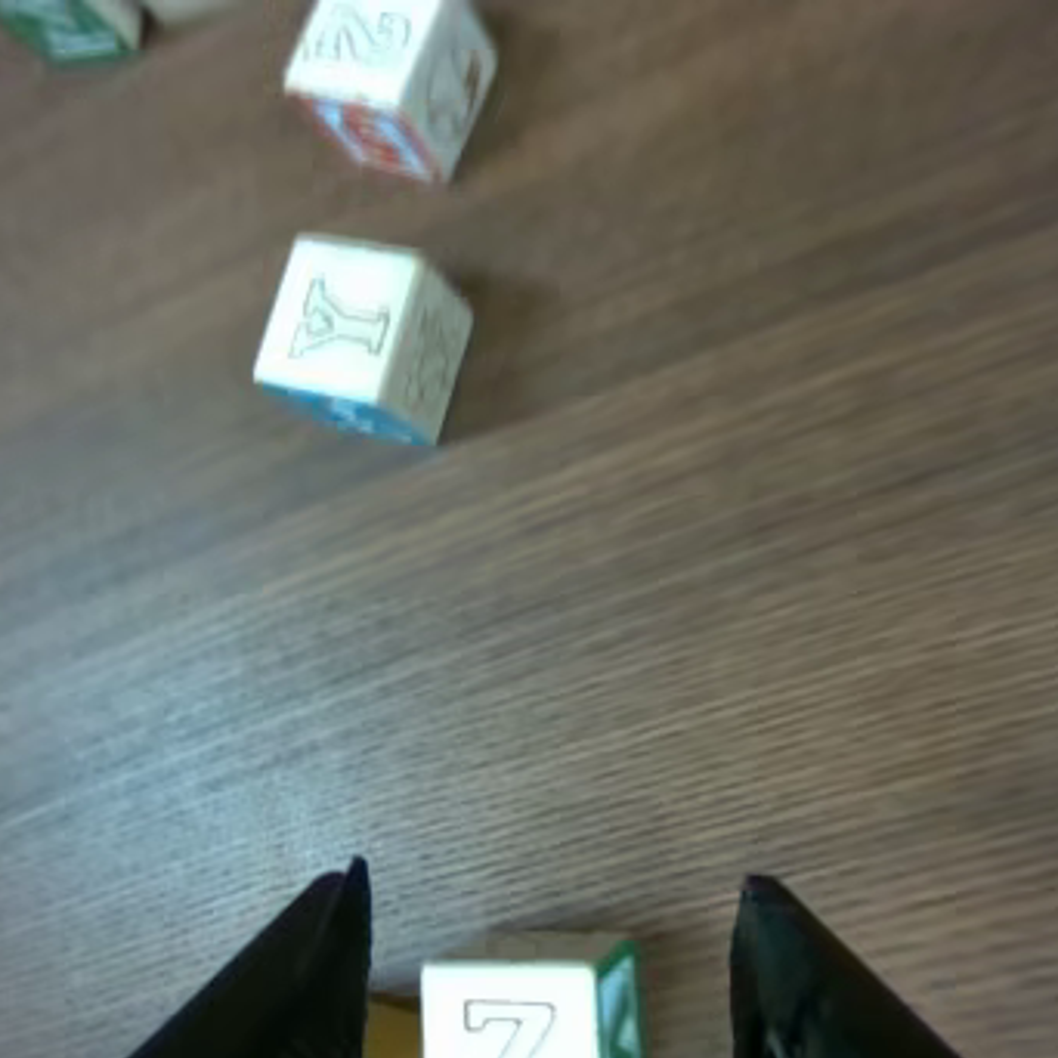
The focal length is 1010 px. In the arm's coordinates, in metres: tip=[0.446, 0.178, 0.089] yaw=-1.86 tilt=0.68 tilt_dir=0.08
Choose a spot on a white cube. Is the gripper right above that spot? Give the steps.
White cube: at (391, 72)
Going straight down, the gripper lands at: (698, 840)
Offset right in the picture: about -0.055 m
Offset up in the picture: about 0.150 m
Picture right, in the arm's axes = (cos(yaw), sin(yaw)) = (cos(-1.86), sin(-1.86)) = (-0.285, -0.958)
Picture up, in the arm's axes = (-sin(yaw), cos(yaw)) = (0.958, -0.285)
Move = offset right * picture right + offset up * picture up = -0.055 * (-0.285, -0.958) + 0.150 * (0.958, -0.285) = (0.159, 0.010) m
Goal = tip + move = (0.446, 0.178) + (0.159, 0.010) = (0.605, 0.188) m
Length of the move = sqrt(0.159^2 + 0.010^2) = 0.159 m
Lined up (within 0.02 m)? 0.159 >= 0.02, so no
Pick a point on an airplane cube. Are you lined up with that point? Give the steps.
Airplane cube: at (369, 320)
Going straight down, the gripper lands at: (698, 840)
Offset right in the picture: about -0.057 m
Offset up in the picture: about 0.096 m
Picture right, in the arm's axes = (cos(yaw), sin(yaw)) = (cos(-1.86), sin(-1.86)) = (-0.285, -0.958)
Picture up, in the arm's axes = (-sin(yaw), cos(yaw)) = (0.958, -0.285)
Move = offset right * picture right + offset up * picture up = -0.057 * (-0.285, -0.958) + 0.096 * (0.958, -0.285) = (0.108, 0.027) m
Goal = tip + move = (0.446, 0.178) + (0.108, 0.027) = (0.554, 0.205) m
Length of the move = sqrt(0.108^2 + 0.027^2) = 0.111 m
Lined up (within 0.02 m)? 0.111 >= 0.02, so no
